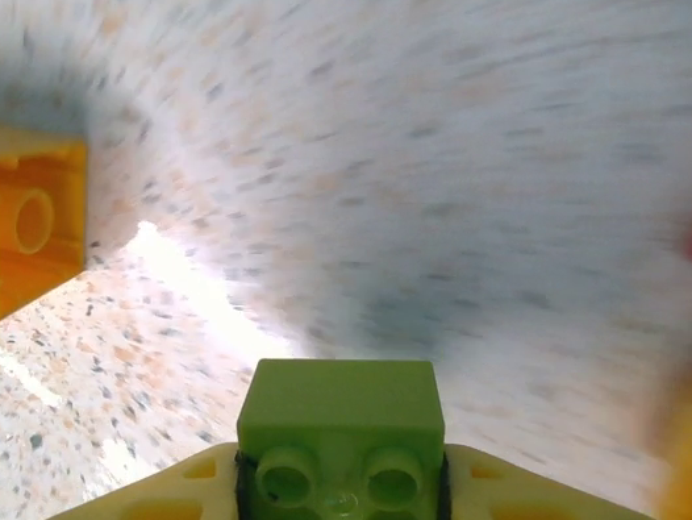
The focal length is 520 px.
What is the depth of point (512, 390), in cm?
12.6
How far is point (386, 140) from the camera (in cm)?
10.8
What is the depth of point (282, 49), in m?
0.104
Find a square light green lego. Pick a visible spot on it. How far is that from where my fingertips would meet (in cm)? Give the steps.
Where the fingertips would meet: at (345, 474), depth ≈ 9.3 cm
Square light green lego: at (342, 436), depth ≈ 8.0 cm
Forward = object depth - fingertip depth = 8.0 - 9.3 = -1.3 cm
Right of the fingertips ≈ -0.1 cm
Down from the fingertips ≈ -1.1 cm
Straight-line distance = √(forward² + right² + down²) = √((-1.3)² + (-0.1)² + (-1.1)²) = 1.7 cm
